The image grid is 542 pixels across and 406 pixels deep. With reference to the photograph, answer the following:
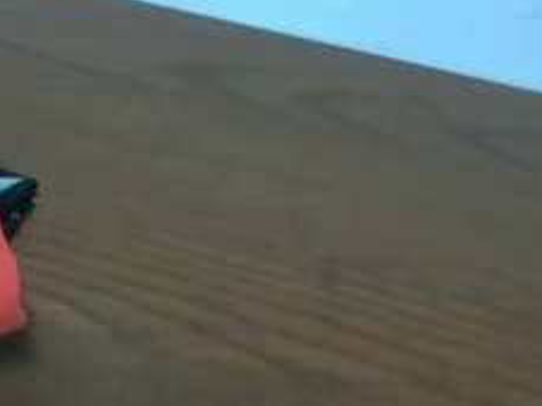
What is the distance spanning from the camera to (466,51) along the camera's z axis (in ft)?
2.019

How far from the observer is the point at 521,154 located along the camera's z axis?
1.807 feet

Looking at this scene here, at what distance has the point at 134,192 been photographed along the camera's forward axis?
40.6 centimetres

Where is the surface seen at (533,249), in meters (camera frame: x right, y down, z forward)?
(0.147, 0.025, 0.459)

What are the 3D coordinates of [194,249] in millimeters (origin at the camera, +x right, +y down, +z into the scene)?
(-38, 22, 382)

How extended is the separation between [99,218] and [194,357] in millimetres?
94

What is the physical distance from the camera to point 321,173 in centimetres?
46.7

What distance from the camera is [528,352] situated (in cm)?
38.8

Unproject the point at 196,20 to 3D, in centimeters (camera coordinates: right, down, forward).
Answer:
(-5.9, -14.4, 59.8)

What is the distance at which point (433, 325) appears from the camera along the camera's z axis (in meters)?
0.383

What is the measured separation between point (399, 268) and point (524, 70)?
0.285 meters

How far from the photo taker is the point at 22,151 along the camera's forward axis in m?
0.409

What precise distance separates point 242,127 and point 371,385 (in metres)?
0.198

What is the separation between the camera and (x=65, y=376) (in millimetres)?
302

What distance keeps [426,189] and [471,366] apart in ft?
0.458

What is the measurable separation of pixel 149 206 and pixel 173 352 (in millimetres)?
97

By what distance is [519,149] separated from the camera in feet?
1.817

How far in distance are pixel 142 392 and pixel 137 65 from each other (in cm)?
27.0
